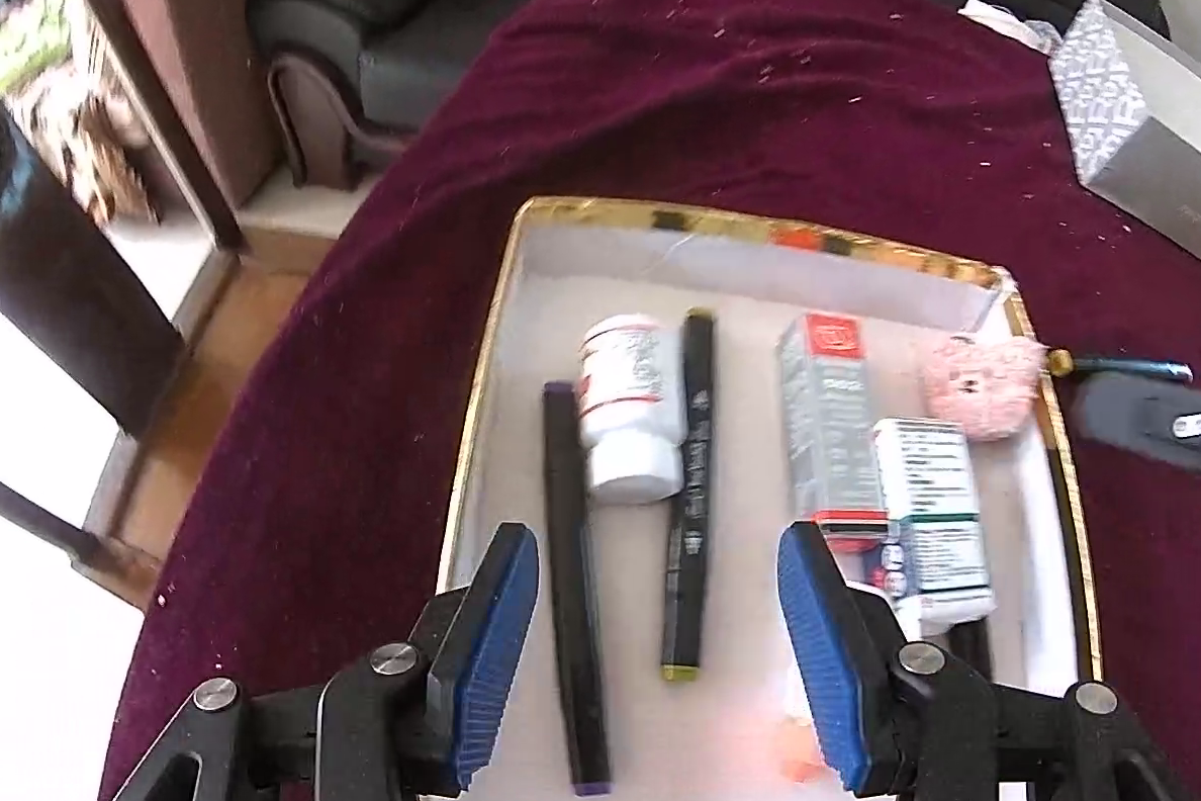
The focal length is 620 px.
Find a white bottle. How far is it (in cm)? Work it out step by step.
Position in the image: (629, 408)
Edges: (625, 316), (637, 504)
Size in pixels = √((637 − 625)² + (504 − 316)²) = 188 px
Real size ≈ 6.5 cm
Depth = focal length × real size / size in pixels = 620 × 6.5 / 188 = 21.4 cm
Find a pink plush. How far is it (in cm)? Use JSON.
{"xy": [983, 382], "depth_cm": 23.5}
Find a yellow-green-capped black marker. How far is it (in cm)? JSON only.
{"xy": [689, 499], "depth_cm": 21.0}
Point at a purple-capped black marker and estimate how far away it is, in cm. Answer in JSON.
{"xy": [573, 590], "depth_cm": 18.9}
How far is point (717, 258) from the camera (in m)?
0.260
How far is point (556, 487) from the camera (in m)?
0.205
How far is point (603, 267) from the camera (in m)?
0.263
